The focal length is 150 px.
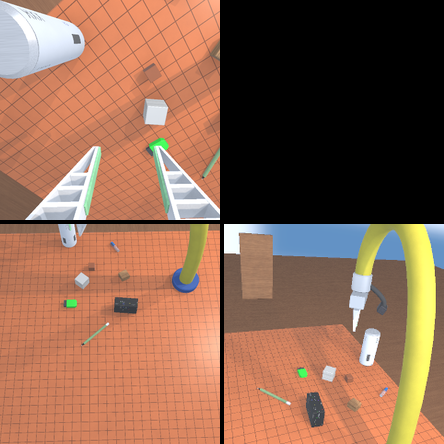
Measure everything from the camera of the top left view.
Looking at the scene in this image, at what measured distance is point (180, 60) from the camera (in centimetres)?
22.0

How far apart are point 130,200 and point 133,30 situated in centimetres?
39.3

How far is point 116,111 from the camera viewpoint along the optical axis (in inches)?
10.82

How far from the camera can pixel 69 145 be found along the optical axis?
32.2 cm

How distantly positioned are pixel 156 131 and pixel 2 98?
0.286 m

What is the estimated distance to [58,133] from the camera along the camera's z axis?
312 mm

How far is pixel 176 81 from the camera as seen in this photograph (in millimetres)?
236

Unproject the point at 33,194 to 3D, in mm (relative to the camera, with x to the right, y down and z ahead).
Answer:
(-644, 734, 1431)

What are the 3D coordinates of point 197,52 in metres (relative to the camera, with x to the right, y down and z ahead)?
(0.142, -0.092, 0.211)

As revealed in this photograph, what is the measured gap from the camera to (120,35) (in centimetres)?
21.7

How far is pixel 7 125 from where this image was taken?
315 millimetres

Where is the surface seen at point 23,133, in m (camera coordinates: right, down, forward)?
(-0.164, 0.045, 0.320)

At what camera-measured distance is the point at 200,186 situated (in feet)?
1.114

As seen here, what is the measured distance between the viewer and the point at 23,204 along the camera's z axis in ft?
4.927
